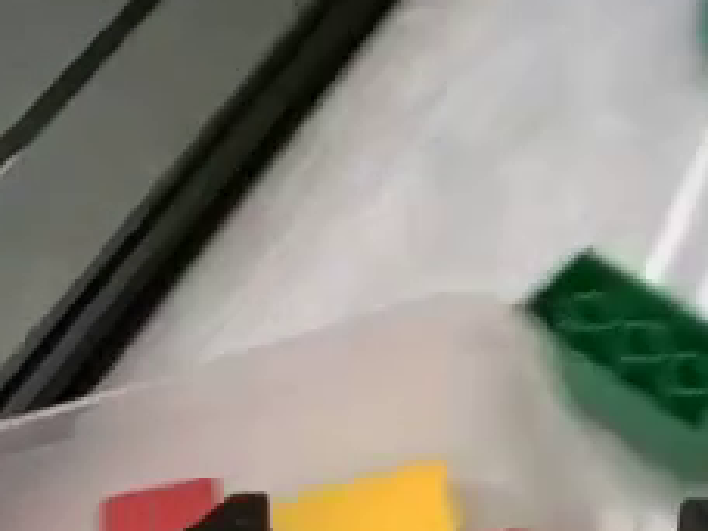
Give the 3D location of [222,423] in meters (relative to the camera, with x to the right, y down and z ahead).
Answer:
(-0.033, 0.040, 0.248)

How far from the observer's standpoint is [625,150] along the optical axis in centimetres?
34.1

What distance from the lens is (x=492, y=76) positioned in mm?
382

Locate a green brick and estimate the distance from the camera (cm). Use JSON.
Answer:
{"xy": [653, 364], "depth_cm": 25.7}

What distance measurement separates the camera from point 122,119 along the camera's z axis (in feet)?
6.34

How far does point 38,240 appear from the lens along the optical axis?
1.75 metres

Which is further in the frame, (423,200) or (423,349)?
(423,200)

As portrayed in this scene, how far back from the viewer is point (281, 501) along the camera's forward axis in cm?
26.1

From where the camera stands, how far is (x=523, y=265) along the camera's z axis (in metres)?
0.32

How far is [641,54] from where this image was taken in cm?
37.1

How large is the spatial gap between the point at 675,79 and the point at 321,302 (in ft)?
0.49

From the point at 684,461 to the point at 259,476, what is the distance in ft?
0.36

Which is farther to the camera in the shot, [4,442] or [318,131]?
[318,131]

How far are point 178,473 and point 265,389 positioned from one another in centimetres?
3.9

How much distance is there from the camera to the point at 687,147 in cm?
33.6

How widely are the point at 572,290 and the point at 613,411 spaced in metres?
0.04

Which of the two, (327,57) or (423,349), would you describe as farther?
(327,57)

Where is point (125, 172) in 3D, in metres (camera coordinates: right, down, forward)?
(-0.407, -0.161, 1.824)
